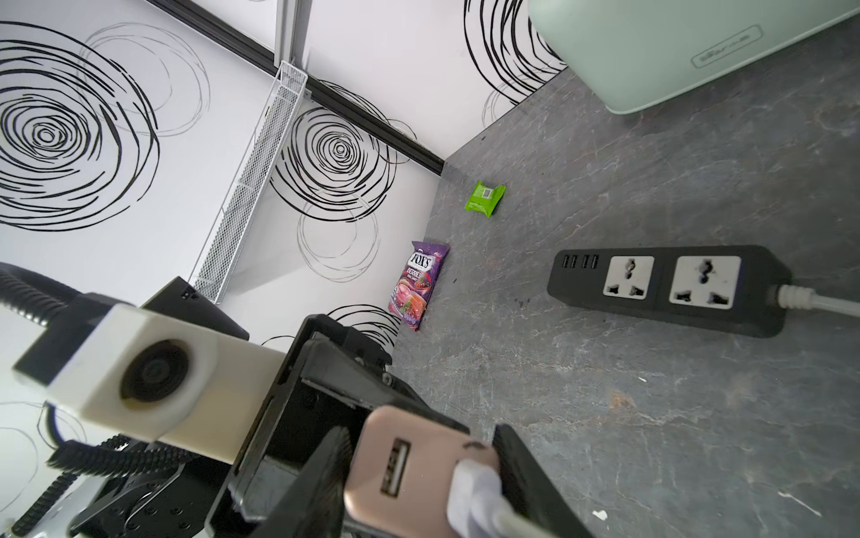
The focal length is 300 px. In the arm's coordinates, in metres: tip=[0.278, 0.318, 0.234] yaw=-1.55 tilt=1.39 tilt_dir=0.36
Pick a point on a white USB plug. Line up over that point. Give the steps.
White USB plug: at (475, 498)
Spot straight below the gripper: (751, 497)
Offset right in the image: about 0.021 m, after correcting for the viewing angle (in raw pixels, the point is left of the landing spot)
Offset up in the image: about -0.016 m
Image right, in the arm's axes = (cos(yaw), sin(yaw)) = (cos(-1.55), sin(-1.55)) = (0.021, -1.000)
Image up, in the arm's axes = (-sin(yaw), cos(yaw)) = (1.000, 0.021)
Move = offset right * image right + offset up * image up = 0.021 * (0.021, -1.000) + (-0.016) * (1.000, 0.021) = (-0.016, -0.021) m
Target = tip + move = (0.278, 0.318) + (-0.016, -0.021) = (0.262, 0.297) m
Length of the move = sqrt((-0.016)^2 + (-0.021)^2) = 0.026 m
Lined up before moving (within 0.02 m)? 0.026 >= 0.02, so no
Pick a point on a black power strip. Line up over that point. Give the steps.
Black power strip: at (670, 288)
Spot straight below the gripper: (751, 497)
Offset right in the image: about 0.029 m, after correcting for the viewing angle (in raw pixels, the point is left of the landing spot)
Offset up in the image: about 0.112 m
Image right, in the arm's axes = (cos(yaw), sin(yaw)) = (cos(-1.55), sin(-1.55)) = (0.021, -1.000)
Image up, in the arm's axes = (-sin(yaw), cos(yaw)) = (1.000, 0.021)
Move = offset right * image right + offset up * image up = 0.029 * (0.021, -1.000) + 0.112 * (1.000, 0.021) = (0.113, -0.027) m
Target = tip + move = (0.278, 0.318) + (0.113, -0.027) = (0.391, 0.291) m
Length of the move = sqrt(0.113^2 + (-0.027)^2) = 0.116 m
Lined up before moving (within 0.02 m)? 0.116 >= 0.02, so no
